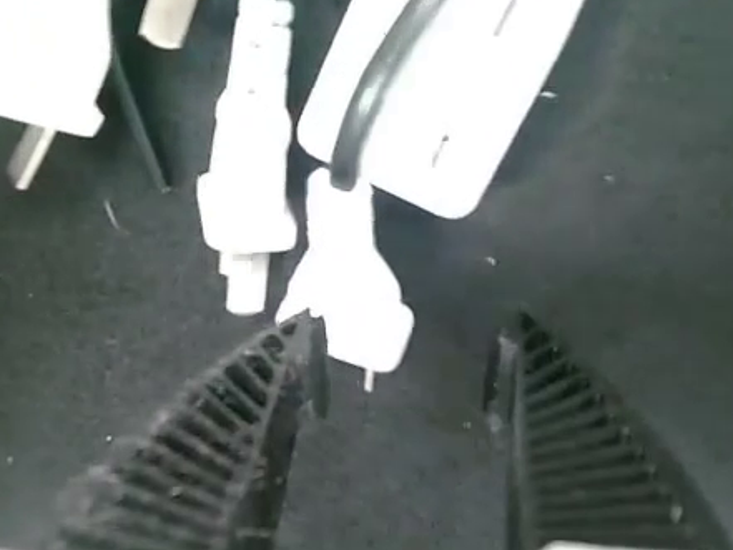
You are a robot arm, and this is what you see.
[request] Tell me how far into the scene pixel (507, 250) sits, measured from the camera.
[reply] around 14.5 cm
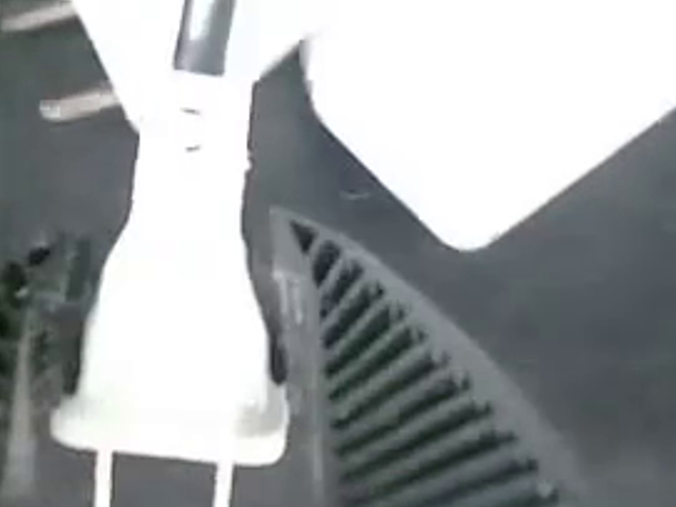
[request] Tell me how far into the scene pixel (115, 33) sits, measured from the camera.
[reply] around 12.6 cm
